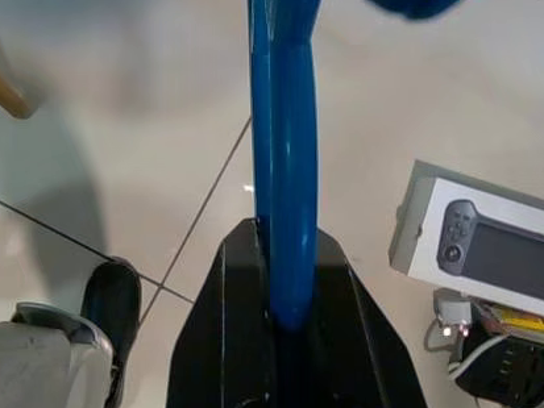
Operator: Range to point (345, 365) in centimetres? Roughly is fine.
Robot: 7
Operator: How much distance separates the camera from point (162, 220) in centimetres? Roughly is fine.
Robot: 63
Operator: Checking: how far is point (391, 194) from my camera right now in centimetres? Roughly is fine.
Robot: 66
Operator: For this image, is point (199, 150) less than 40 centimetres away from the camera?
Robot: No.
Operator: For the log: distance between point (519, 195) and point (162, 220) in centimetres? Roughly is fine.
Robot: 44
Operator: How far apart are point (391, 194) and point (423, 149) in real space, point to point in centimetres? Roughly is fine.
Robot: 7
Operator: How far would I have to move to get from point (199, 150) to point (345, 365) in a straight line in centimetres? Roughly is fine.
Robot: 58
